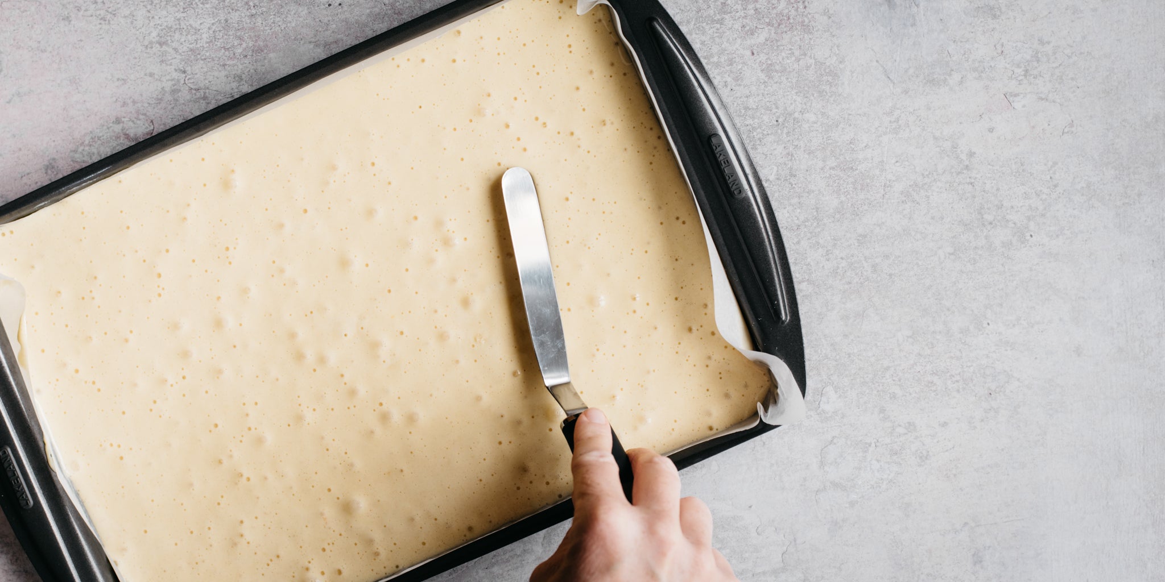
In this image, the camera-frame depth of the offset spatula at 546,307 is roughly 13.3 inches.
